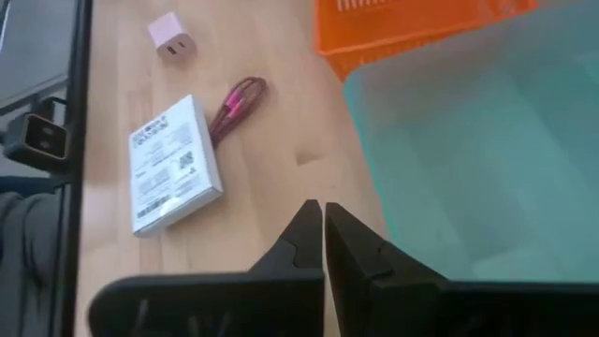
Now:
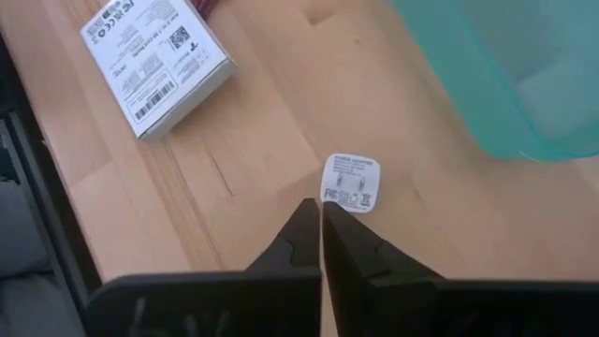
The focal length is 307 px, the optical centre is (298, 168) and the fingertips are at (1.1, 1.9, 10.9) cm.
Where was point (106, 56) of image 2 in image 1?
[136, 160]
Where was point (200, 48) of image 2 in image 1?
[196, 173]
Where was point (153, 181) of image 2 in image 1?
[140, 268]
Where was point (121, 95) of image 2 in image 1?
[135, 194]
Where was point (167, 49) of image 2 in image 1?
[175, 167]
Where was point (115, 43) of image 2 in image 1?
[145, 152]
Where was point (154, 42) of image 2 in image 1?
[169, 159]
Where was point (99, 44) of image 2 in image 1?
[136, 149]
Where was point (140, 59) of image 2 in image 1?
[156, 170]
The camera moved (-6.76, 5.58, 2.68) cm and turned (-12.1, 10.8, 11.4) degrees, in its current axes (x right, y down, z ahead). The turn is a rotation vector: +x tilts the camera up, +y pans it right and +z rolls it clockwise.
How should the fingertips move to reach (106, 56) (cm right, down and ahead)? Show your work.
Same point in image 1: (136, 160)
Lens distortion: small
With the camera's turn undone = (136, 160) rotated by (12.1, -10.8, -11.4) degrees = (44, 133)
Parallax in y = 133 - 56 = 77 px
Pixels from centre = 133 - 168 = -35 px
Depth = (focal length · move down - pixels from centre · move ahead) / parallax = (307 · 5.58 - (-35) · 2.68) / 77 = (1713.06 - (-93.8)) / 77 = 1806.86 / 77 = 23.5 cm
Right of the camera ≈ -15.0 cm
Down from the camera ≈ -8.6 cm
From the fingertips = (right, down, depth) - fingertips = (-15.0, -8.6, 23.5) - (1.1, 1.9, 10.9) = (-16.1, -10.5, 12.6) cm
Between the fingers? no
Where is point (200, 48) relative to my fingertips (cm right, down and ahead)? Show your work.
Same point in image 1: (196, 173)
Lens distortion: small
With the camera's turn undone = (196, 173) rotated by (12.1, -10.8, -11.4) degrees = (122, 134)
Parallax in y = 134 - 48 = 86 px
Pixels from centre = 134 - 168 = -34 px
Depth = (focal length · move down - pixels from centre · move ahead) / parallax = (307 · 5.58 - (-34) · 2.68) / 86 = (1713.06 - (-91.12)) / 86 = 1804.18 / 86 = 21.0 cm
Right of the camera = (x - centre x) · depth / focal length = (200 - 298) · 21.0 / 307 = -6.7 cm
Down from the camera = (y - centre y) · depth / focal length = (48 - 168) · 21.0 / 307 = -8.2 cm
From the fingertips = (right, down, depth) - fingertips = (-6.7, -8.2, 21.0) - (1.1, 1.9, 10.9) = (-7.8, -10.1, 10.1) cm
Between the fingers? no
